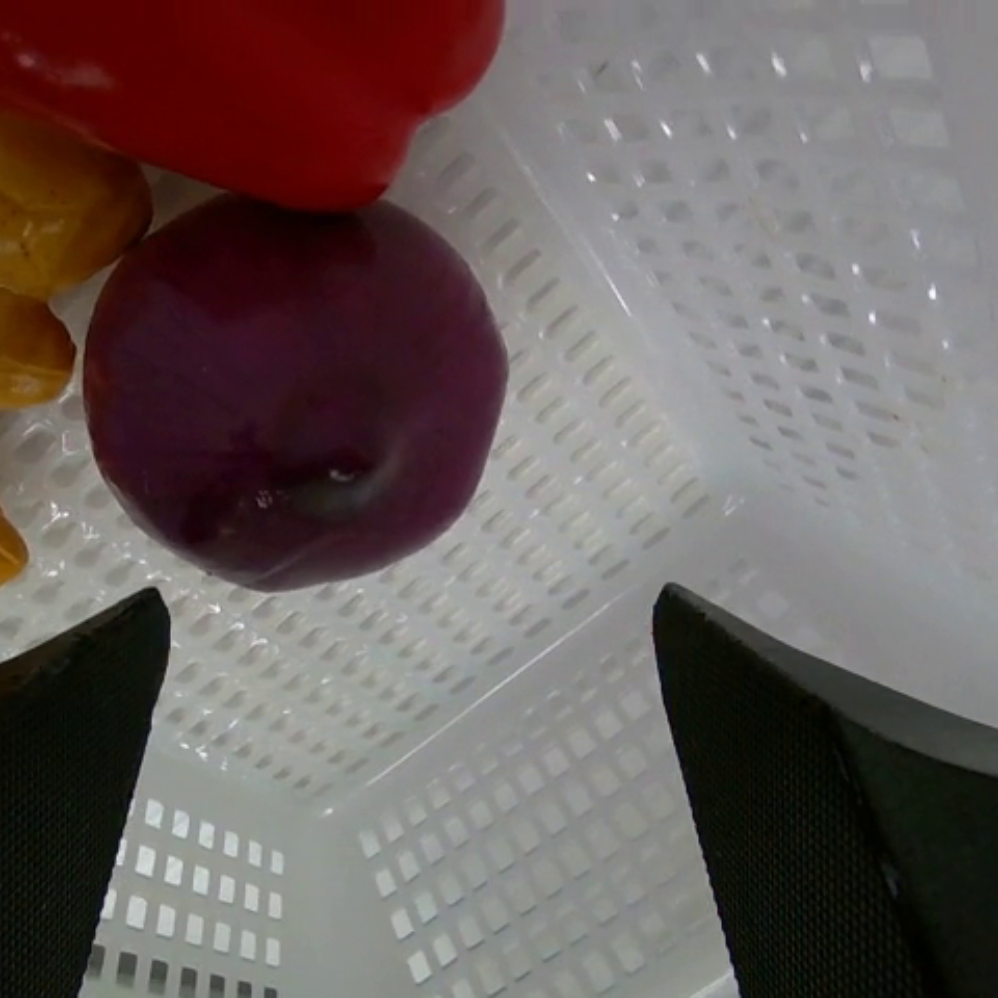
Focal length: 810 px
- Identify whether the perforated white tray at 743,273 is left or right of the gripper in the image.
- Easy: right.
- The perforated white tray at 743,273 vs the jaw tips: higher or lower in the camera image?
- In the camera image, the perforated white tray at 743,273 appears higher than the jaw tips.
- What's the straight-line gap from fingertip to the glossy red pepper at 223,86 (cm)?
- 8.8 cm, roughly.
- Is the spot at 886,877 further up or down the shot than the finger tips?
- In the shot, the spot at 886,877 appears further down.
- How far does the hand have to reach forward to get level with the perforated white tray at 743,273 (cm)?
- 6.0 cm along the approach axis.
